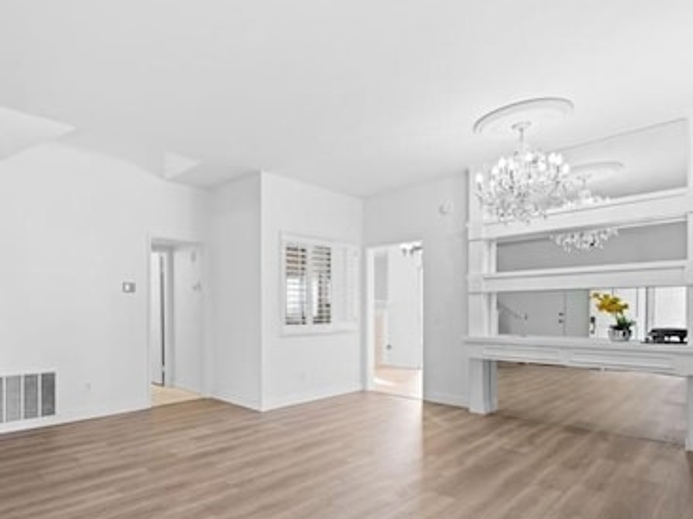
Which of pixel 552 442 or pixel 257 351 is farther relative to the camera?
pixel 257 351

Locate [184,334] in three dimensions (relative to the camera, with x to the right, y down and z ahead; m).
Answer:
(-2.40, 1.10, 5.88)

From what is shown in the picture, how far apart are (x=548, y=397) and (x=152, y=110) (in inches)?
227

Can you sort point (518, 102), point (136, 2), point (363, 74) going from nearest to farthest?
point (136, 2) → point (363, 74) → point (518, 102)

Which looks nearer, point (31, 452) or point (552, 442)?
point (31, 452)

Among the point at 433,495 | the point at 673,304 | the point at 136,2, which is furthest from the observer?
the point at 673,304

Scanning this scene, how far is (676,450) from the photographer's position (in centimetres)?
409

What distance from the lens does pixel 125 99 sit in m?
3.23

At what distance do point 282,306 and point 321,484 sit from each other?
272 centimetres

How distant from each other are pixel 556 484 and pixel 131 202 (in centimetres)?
481

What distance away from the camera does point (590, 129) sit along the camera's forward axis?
4635mm

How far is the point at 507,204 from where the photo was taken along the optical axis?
4238mm

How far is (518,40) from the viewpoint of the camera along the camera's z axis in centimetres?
305

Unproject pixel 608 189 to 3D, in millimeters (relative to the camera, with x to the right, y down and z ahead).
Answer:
(2449, -620, 5048)

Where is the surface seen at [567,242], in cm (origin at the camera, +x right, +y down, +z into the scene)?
(215, -11, 513)

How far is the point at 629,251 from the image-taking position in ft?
15.9

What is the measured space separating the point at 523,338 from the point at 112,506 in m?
4.18

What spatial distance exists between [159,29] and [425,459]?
347cm

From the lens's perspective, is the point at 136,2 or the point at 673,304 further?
the point at 673,304

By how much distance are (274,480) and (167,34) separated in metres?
2.89

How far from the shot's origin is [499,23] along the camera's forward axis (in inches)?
112

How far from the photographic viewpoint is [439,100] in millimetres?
3767

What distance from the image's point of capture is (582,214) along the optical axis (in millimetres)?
4794
